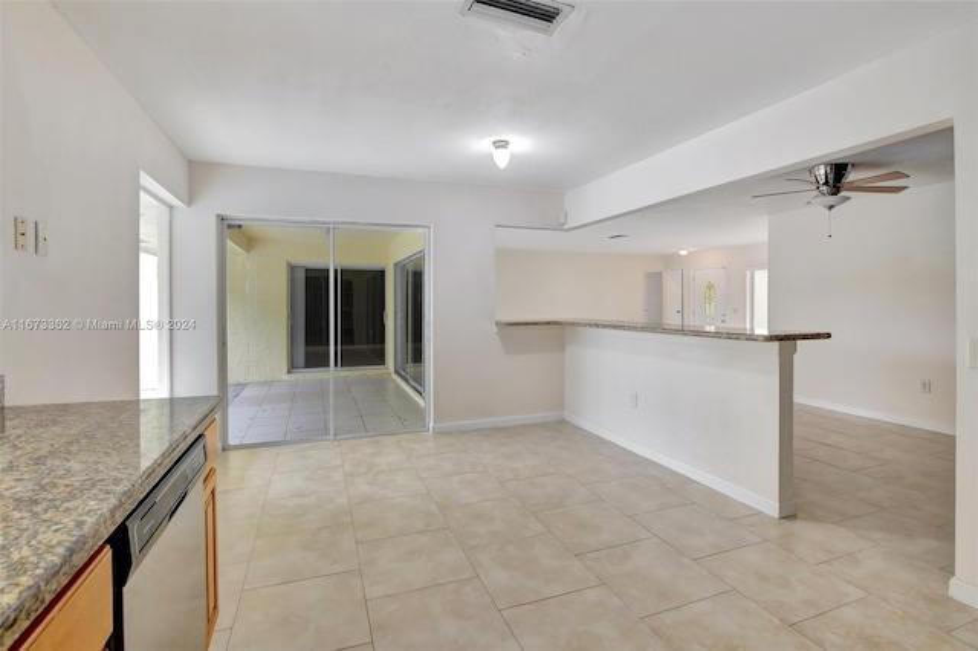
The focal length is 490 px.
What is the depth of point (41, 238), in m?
1.88
